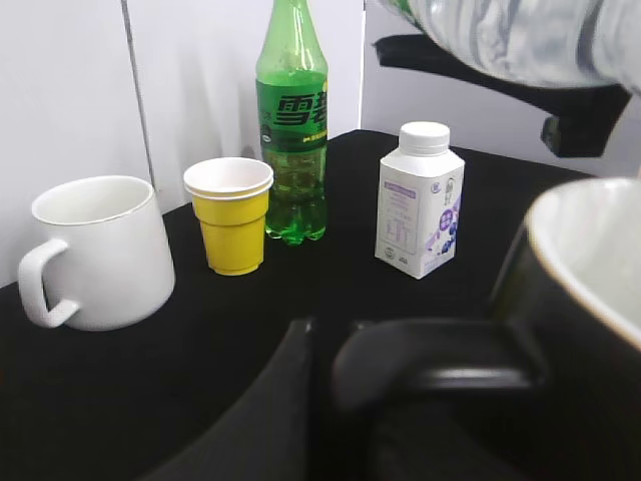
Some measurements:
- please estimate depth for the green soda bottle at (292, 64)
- Around 0.385 m.
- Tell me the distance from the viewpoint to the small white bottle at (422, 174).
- Close to 0.378 m.
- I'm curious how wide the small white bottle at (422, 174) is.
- About 0.067 m, judging by the image.
